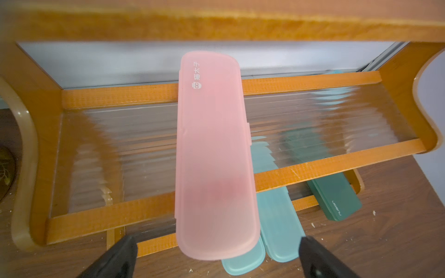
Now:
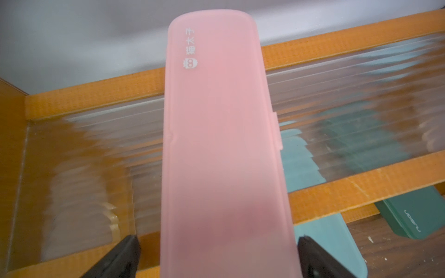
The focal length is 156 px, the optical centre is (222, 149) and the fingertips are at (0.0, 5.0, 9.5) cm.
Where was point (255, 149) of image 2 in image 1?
[236, 143]
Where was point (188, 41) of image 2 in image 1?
[195, 70]
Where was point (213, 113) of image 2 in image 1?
[211, 119]
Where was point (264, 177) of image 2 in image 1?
[240, 159]
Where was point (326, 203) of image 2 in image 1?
[275, 180]
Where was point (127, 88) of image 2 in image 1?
[146, 95]
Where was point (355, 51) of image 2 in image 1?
[301, 90]
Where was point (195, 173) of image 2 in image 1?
[199, 154]
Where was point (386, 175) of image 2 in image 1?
[310, 166]
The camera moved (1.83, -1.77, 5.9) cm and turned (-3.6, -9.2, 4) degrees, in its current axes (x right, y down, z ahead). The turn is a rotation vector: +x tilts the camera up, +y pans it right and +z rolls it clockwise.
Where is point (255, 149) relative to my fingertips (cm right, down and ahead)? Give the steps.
Same point in image 1: (236, 143)
Lens distortion: small
Corrected for the turn = (236, 143) rotated by (3.6, 9.2, -4) degrees = (261, 131)
Parallax in y = 131 - 149 = -18 px
Pixels from centre = 131 - 149 = -18 px
Depth = (focal length * move down - pixels from centre * move ahead) / parallax = (156 * (-1.77) - (-18) * 5.9) / (-18) = (-276.12 - (-106.2)) / (-18) = -169.92 / (-18) = 9.4 cm
Right of the camera = (x - centre x) * depth / focal length = (255 - 222) * 9.4 / 156 = 2.0 cm
Down from the camera = (y - centre y) * depth / focal length = (149 - 149) * 9.4 / 156 = 0.0 cm
Offset = (right, down, depth) - fingertips = (2.0, 0.0, 9.4) - (0.0, 5.0, 9.5) = (2.0, -5.0, -0.1) cm
Would closing now pinch that exact spot? no
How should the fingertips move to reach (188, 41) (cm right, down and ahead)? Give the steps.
Same point in image 1: (195, 70)
Lens distortion: small
Corrected for the turn = (195, 70) rotated by (3.6, 9.2, -4) degrees = (214, 60)
Parallax in x = 214 - 188 = 26 px
Pixels from centre = 214 - 222 = -8 px
Depth = (focal length * move right - pixels from centre * move ahead) / parallax = (156 * 1.83 - (-8) * 5.9) / 26 = (285.48 - (-47.2)) / 26 = 332.68 / 26 = 12.8 cm
Right of the camera ~ -2.8 cm
Down from the camera ~ -8.3 cm
Offset = (right, down, depth) - fingertips = (-2.8, -8.3, 12.8) - (0.0, 5.0, 9.5) = (-2.8, -13.3, 3.3) cm
Would closing now pinch that exact spot? no
